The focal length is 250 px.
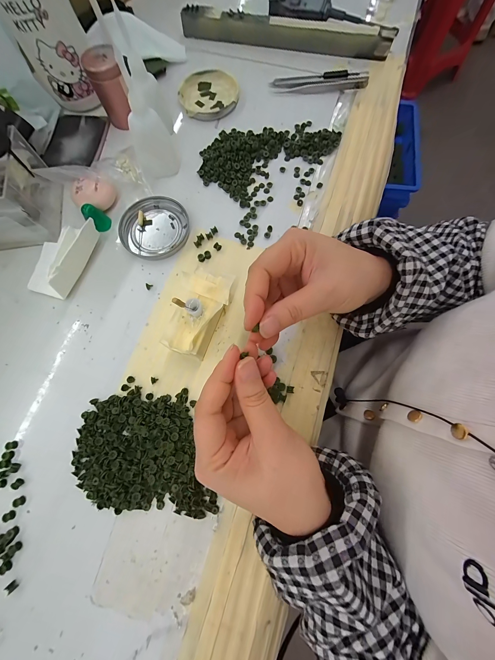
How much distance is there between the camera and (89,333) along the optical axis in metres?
0.269

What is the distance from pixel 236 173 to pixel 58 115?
262mm

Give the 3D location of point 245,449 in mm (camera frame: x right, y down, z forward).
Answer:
(-1, 76, 162)

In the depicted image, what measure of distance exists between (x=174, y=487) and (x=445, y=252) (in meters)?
0.317

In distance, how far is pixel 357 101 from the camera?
33.3 cm

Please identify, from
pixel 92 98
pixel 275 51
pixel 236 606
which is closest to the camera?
pixel 236 606

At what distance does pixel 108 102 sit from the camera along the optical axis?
31.1cm

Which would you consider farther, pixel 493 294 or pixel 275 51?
pixel 275 51

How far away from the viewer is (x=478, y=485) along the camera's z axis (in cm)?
16.1

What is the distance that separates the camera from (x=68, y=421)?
0.245m

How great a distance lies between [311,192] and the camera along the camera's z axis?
1.009 feet

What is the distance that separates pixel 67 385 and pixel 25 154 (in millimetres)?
251

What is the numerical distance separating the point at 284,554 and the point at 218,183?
1.168ft

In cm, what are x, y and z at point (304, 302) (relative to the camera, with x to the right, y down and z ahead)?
(4.0, -1.9, 17.7)

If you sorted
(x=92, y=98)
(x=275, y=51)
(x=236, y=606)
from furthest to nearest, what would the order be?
(x=275, y=51) → (x=92, y=98) → (x=236, y=606)

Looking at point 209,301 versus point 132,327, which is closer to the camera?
point 209,301

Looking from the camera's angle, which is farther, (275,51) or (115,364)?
(275,51)

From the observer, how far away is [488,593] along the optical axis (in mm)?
131

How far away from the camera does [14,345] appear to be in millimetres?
269

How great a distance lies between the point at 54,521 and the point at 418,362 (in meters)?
0.360

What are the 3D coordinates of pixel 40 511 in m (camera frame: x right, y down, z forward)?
(-0.188, 0.165, 0.230)

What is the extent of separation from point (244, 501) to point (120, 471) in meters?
0.132

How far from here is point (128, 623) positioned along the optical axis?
207 mm
